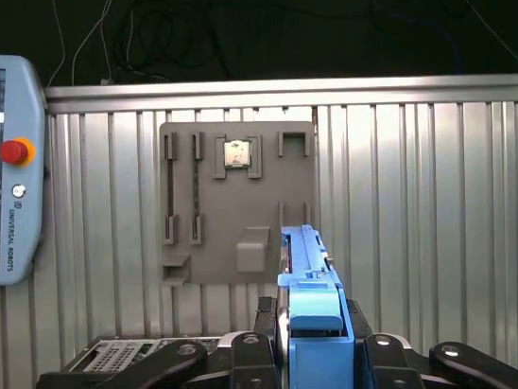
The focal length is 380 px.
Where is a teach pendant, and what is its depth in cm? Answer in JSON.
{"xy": [11, 181], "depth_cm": 47.5}
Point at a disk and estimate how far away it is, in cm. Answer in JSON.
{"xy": [306, 257], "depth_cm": 18.3}
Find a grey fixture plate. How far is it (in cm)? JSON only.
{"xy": [239, 209], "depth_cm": 50.3}
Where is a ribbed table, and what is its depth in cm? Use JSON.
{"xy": [456, 220], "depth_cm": 51.3}
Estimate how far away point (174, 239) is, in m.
0.487
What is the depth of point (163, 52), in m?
1.338
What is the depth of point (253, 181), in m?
0.502
